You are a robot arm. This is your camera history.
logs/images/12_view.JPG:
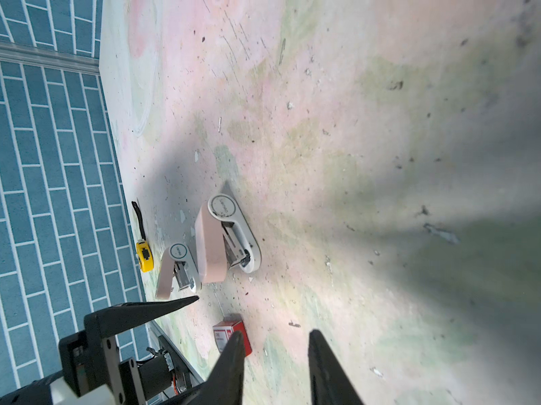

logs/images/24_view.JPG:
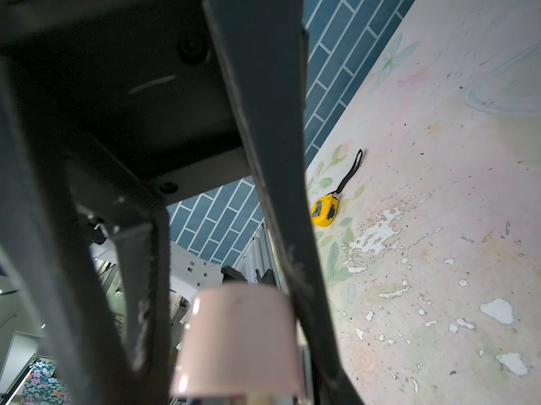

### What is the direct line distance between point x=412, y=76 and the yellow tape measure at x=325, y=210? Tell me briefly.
It's about 10.6 inches.

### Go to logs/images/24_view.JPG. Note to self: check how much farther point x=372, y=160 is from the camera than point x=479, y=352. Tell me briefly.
8.8 inches, approximately.

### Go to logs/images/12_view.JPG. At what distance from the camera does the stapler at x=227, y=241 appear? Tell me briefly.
It's roughly 7.1 inches from the lens.

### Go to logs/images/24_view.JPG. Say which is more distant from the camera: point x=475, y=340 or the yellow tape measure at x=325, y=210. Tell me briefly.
The yellow tape measure at x=325, y=210.

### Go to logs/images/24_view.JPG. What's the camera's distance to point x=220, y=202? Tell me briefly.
Somewhere near 27.4 inches.

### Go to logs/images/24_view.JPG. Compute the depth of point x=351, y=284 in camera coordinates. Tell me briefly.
About 13.0 inches from the camera.

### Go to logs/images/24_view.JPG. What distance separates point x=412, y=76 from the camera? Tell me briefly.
It's roughly 16.3 inches from the lens.

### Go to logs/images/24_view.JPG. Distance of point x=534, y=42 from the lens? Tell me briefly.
It's roughly 10.1 inches from the lens.

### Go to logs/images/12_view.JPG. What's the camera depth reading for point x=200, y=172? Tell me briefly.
I'd say 9.8 inches.

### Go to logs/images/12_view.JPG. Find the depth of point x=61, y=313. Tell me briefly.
Point x=61, y=313 sits about 24.2 inches away.

